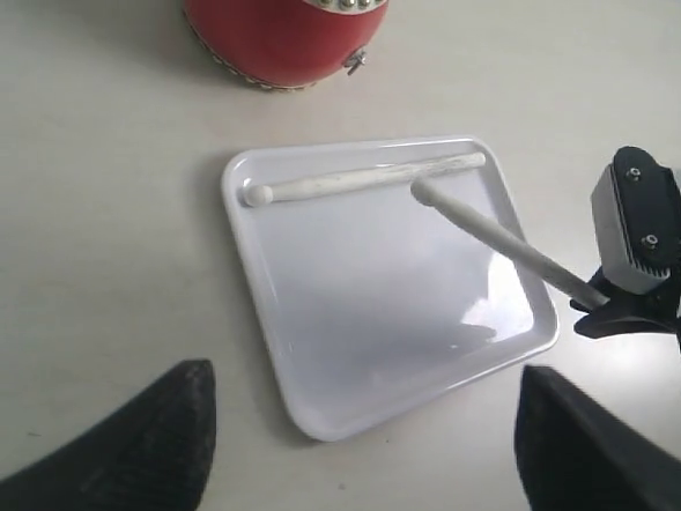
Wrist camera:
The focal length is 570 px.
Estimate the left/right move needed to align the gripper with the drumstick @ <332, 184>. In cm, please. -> Left: 2.8 centimetres.
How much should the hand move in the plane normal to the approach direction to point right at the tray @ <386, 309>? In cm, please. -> Right: 1.1 centimetres, then down: 10.9 centimetres.
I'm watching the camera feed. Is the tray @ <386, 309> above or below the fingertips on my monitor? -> Above.
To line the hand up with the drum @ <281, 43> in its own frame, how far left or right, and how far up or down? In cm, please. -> Left: 5.6 centimetres, then up: 6.9 centimetres.
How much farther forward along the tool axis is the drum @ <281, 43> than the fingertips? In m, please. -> 0.281 metres.
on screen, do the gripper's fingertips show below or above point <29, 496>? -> Above.
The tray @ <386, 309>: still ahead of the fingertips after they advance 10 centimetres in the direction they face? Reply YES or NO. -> YES.
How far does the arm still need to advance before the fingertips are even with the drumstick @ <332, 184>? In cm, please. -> 29.9 centimetres.
